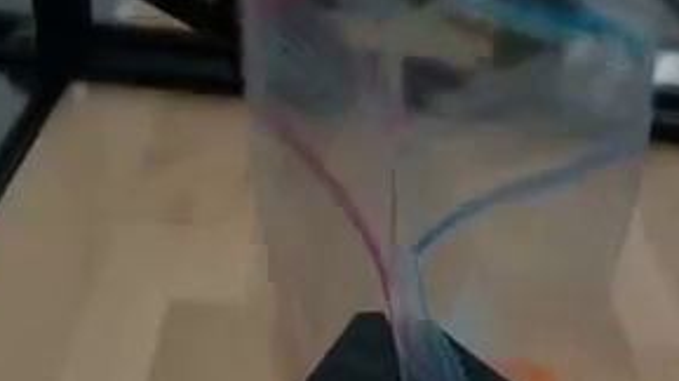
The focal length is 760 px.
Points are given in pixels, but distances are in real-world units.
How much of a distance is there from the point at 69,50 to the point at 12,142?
10.2 centimetres

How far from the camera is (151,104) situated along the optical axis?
1.906 feet

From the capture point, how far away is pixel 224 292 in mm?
423

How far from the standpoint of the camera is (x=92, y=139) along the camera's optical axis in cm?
53.2

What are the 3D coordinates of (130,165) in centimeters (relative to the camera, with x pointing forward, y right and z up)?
(51.2, -14.2, 1.6)

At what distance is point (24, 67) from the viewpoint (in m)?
0.586

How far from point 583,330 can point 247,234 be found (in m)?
0.206

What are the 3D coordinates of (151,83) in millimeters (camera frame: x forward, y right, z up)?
(599, -149, 84)

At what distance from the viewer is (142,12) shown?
2.280 feet

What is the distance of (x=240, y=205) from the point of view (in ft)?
1.608

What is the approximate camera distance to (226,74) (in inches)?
23.82

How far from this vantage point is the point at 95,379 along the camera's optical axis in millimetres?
363

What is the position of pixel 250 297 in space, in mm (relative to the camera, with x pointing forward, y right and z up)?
(424, -50, -60)

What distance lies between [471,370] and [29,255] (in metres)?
0.395

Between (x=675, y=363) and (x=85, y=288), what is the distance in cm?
32.9

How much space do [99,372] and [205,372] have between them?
52 mm

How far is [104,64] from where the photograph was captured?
0.596m
